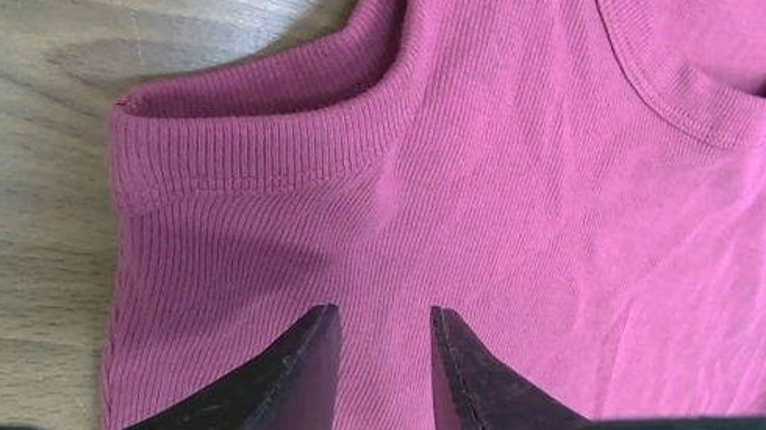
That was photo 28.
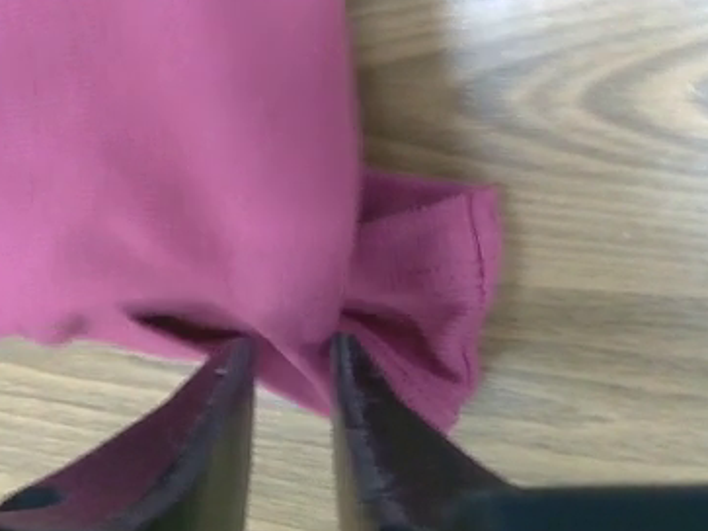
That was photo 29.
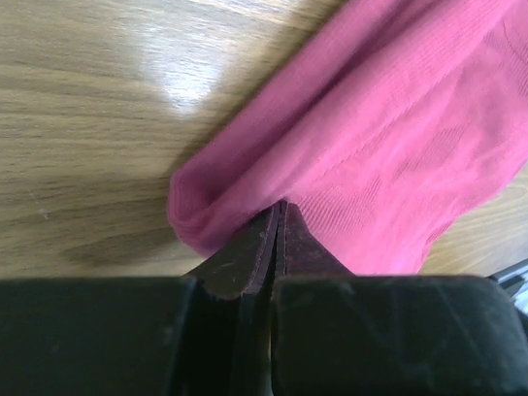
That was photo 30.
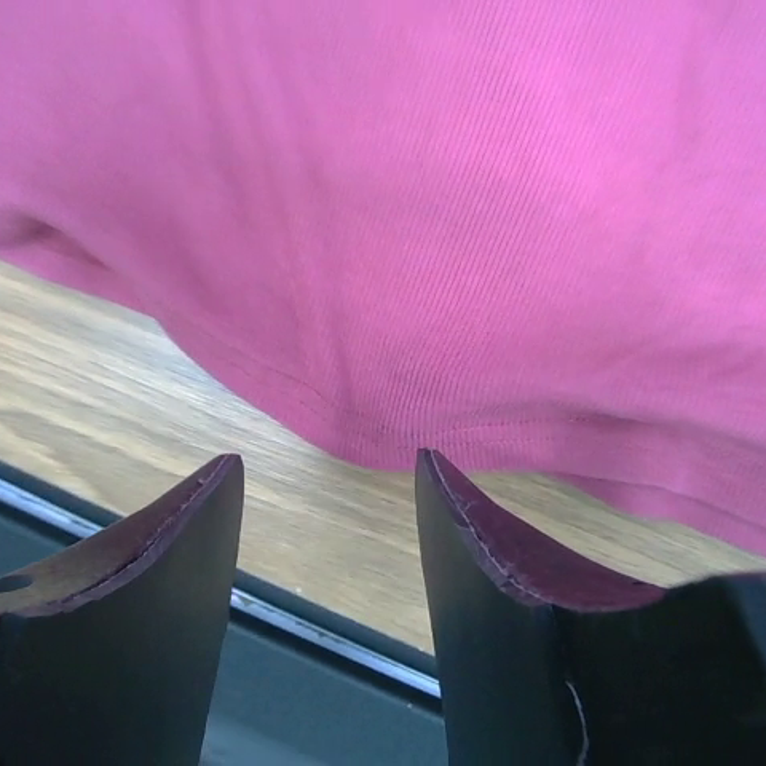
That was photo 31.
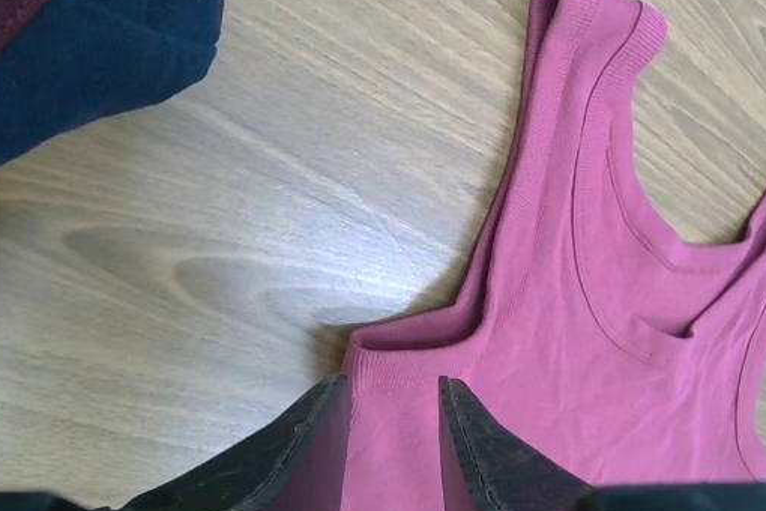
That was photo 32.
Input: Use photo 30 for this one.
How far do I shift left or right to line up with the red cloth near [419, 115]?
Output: Right by 2.5 inches
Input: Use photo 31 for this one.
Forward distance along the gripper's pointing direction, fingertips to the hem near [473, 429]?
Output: 1.3 inches
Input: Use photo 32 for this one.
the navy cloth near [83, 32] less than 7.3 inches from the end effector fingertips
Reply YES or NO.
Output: YES
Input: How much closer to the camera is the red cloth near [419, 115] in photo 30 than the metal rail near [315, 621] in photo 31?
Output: 1.7 inches
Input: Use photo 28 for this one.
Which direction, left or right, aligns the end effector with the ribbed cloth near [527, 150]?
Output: Right
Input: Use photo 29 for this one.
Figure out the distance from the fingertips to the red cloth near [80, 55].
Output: 3.9 inches
